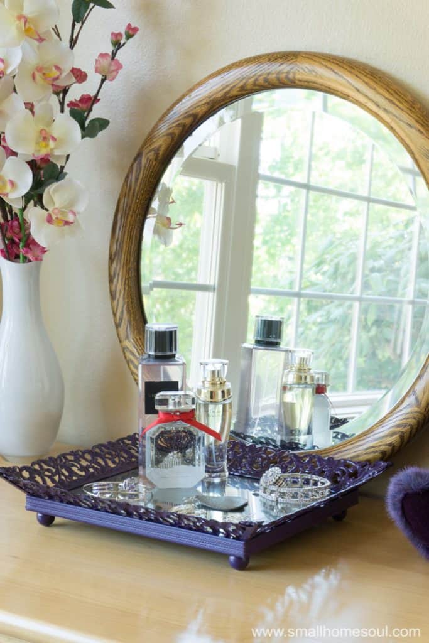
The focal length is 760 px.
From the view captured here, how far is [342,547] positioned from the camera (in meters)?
0.82

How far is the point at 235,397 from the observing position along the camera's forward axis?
1065 mm

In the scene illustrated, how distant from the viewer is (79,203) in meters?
1.08

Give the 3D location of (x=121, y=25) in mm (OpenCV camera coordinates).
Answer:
(-151, -480, 1234)

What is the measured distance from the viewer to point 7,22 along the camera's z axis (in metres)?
1.02

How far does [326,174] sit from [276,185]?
76 mm

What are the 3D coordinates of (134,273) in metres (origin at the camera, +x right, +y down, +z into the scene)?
(-0.12, -0.07, 1.18)

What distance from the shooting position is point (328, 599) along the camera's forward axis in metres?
0.68

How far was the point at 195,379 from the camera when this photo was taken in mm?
1112

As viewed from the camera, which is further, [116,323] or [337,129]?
[116,323]

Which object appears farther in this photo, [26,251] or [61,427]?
[61,427]

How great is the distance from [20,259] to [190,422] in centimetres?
45

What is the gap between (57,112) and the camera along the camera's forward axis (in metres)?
1.30

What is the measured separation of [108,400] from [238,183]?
1.42ft

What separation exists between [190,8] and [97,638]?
3.00 feet

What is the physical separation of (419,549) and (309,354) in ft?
1.02

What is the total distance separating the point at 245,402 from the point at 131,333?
231mm

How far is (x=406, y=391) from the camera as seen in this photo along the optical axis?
932 mm

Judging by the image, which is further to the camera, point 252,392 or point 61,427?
point 61,427

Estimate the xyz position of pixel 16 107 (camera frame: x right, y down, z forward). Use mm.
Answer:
(-273, -296, 1052)

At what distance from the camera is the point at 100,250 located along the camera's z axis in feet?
4.13
